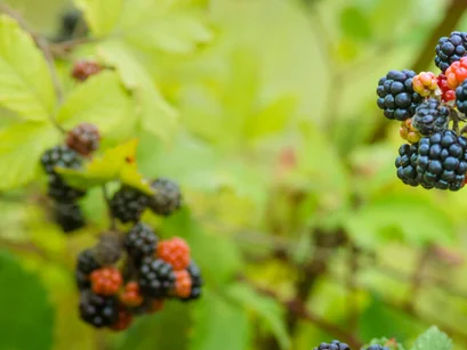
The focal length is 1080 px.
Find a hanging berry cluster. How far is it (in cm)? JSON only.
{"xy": [121, 252], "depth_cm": 37.3}
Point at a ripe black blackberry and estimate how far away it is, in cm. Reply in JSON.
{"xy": [443, 161], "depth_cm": 29.8}
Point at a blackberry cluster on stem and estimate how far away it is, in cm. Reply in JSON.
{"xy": [461, 120], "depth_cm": 30.8}
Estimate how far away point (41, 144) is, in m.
0.382
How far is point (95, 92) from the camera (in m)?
0.384
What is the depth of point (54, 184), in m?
0.377
